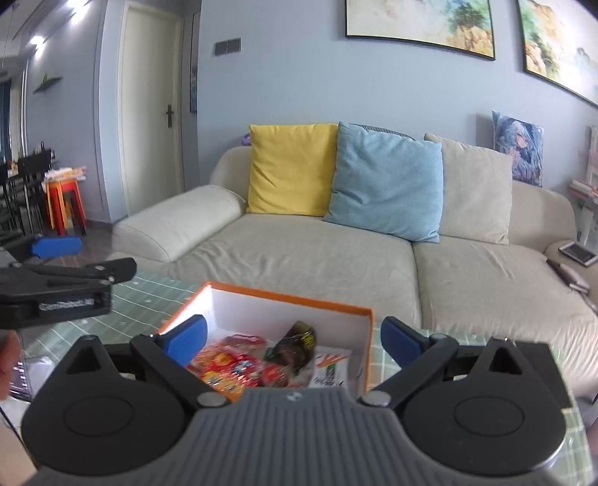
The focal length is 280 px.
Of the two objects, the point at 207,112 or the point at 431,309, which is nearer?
the point at 431,309

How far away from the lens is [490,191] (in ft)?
2.955

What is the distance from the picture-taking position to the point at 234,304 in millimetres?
488

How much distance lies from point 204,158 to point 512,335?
1694 millimetres

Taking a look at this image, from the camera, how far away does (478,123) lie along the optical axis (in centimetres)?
105.6

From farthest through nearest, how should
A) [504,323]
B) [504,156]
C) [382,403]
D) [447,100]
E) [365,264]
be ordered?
1. [447,100]
2. [504,156]
3. [365,264]
4. [504,323]
5. [382,403]

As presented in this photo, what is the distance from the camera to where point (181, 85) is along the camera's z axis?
2364mm

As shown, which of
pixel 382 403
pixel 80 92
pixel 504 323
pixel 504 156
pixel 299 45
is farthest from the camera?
pixel 80 92

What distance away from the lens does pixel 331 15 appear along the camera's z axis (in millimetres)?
1037

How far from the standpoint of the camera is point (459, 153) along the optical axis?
0.946 metres

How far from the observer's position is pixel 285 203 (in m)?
1.128

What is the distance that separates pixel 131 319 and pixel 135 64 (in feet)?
7.953

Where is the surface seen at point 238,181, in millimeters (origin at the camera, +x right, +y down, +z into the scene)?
(-272, -340, 1293)

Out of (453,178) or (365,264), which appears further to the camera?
(453,178)

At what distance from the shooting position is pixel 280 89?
1284mm

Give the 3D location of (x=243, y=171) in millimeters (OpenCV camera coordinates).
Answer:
(-247, -387, 1288)

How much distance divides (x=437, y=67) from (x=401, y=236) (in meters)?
0.902

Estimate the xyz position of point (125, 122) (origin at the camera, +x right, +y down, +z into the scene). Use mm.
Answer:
(-1461, -1110, 1889)

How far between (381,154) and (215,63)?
1.126 meters

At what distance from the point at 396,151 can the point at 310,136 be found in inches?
13.64

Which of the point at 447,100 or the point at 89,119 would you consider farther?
the point at 89,119

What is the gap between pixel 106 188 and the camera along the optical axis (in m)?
1.876

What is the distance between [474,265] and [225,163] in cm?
118.0
